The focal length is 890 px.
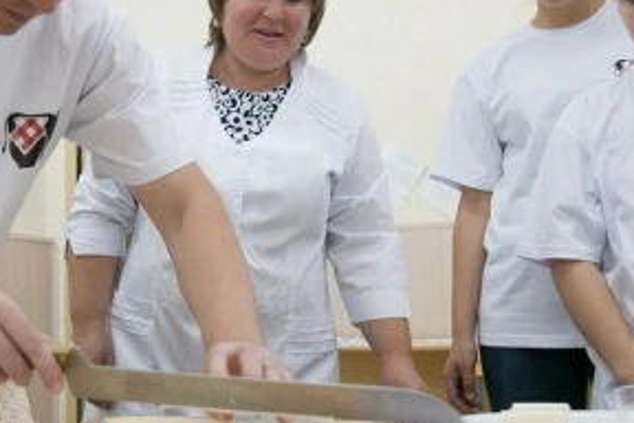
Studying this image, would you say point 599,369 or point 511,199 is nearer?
point 599,369

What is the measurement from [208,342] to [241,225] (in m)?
0.52

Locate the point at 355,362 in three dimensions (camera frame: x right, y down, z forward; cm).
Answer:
(16, 65, 397)

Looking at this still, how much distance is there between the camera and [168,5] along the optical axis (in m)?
4.76

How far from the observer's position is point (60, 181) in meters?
4.81

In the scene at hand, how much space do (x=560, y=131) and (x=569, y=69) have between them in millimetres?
340

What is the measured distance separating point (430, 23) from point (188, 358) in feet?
10.3

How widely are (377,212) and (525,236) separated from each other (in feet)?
0.97

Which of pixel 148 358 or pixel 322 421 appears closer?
pixel 322 421

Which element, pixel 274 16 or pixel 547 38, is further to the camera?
pixel 547 38

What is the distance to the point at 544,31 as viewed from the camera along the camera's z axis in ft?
6.77

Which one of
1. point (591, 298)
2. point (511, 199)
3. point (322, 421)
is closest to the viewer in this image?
point (322, 421)

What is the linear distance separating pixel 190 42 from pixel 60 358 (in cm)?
396

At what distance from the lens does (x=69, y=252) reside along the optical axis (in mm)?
1825

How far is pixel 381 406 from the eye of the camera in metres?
0.92

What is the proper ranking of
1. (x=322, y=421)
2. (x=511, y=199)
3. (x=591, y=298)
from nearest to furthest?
(x=322, y=421) → (x=591, y=298) → (x=511, y=199)

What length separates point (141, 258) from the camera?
1.76 m

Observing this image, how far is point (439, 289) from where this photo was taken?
4.29m

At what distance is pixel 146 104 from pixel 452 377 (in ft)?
3.60

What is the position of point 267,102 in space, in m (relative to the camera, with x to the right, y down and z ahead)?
(-0.10, -0.23, 1.84)

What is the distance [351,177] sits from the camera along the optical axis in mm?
1864

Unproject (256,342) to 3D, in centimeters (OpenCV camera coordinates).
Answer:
(-8, 18, 123)

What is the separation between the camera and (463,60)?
4.48m
